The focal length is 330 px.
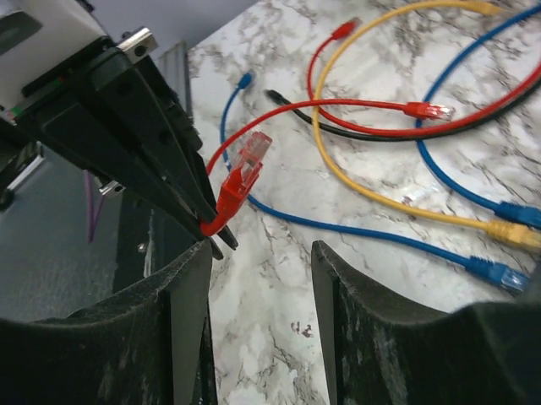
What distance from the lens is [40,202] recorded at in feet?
2.112

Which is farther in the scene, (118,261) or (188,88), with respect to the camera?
(188,88)

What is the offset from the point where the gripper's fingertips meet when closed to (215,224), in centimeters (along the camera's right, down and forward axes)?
(-2.7, -0.9, 3.9)

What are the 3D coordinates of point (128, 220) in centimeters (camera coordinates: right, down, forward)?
(-20.1, 2.2, 46.1)

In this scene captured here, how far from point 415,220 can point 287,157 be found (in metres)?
0.160

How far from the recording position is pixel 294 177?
0.354 m

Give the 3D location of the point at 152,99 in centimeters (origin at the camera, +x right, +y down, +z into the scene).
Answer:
(-6.2, -5.4, 16.9)

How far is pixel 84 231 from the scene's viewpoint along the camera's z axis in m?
0.508

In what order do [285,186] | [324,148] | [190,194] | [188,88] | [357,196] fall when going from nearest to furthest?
[190,194]
[357,196]
[324,148]
[285,186]
[188,88]

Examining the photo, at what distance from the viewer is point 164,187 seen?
189mm

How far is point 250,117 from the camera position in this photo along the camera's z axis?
1.457 ft

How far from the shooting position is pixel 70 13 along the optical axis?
0.476ft

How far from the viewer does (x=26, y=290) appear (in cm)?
50.9

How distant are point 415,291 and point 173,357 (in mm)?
201

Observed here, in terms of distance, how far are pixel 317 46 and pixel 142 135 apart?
35.2cm

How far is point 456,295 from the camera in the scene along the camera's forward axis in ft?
0.748

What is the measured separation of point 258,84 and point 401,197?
0.939 feet

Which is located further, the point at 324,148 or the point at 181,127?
the point at 324,148

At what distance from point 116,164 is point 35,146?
30.62 inches

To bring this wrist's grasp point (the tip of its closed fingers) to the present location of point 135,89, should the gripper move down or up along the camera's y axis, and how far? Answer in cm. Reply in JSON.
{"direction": "up", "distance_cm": 7.6}

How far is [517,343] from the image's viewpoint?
31 mm

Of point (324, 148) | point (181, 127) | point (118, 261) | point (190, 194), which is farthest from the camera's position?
point (118, 261)

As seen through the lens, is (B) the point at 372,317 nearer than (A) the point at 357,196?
Yes

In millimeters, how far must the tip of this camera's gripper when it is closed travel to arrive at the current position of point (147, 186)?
79

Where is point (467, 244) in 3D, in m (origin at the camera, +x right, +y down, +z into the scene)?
(0.142, 0.029, 0.240)

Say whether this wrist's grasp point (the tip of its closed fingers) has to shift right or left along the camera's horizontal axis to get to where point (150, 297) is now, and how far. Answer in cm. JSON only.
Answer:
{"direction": "left", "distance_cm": 2.5}

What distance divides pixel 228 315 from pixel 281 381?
0.080m
